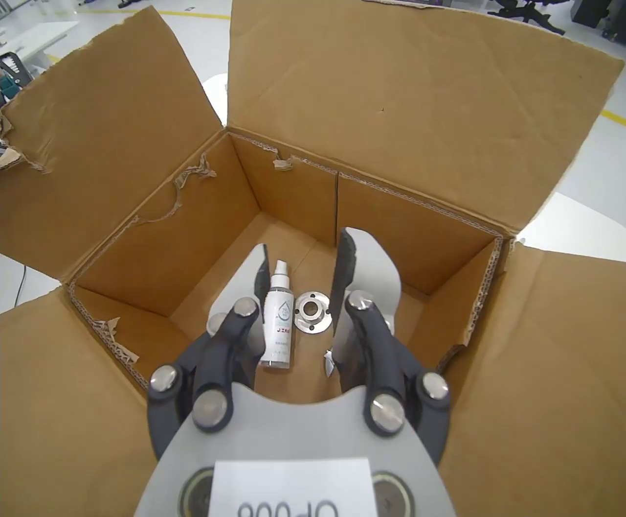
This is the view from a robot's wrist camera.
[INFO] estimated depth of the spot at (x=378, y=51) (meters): 0.167
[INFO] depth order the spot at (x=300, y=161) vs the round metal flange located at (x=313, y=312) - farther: round metal flange located at (x=313, y=312)
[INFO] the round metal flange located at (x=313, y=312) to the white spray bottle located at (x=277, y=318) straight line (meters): 0.051
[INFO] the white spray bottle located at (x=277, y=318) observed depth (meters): 0.282
